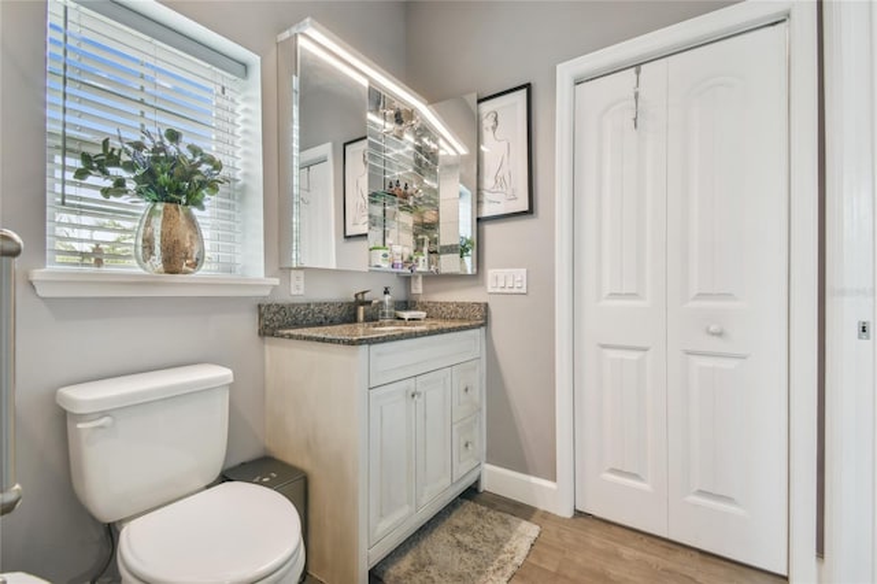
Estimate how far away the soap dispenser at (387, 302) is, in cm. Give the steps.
Edge pixels: (388, 286), (386, 321)
Physical size: about 19.5 cm
Apparent size = sqrt((388 - 386)^2 + (321 - 286)^2) = 35 px
Focal length: about 390 px
Depth = focal length * physical size / apparent size = 390 * 19.5 / 35 = 217.3 cm
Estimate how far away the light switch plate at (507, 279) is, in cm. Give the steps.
Edge pixels: (487, 281), (526, 281)
Physical size: about 20.9 cm
Apparent size = 526 - 487 = 39 px
Depth = focal length * physical size / apparent size = 390 * 20.9 / 39 = 209.0 cm
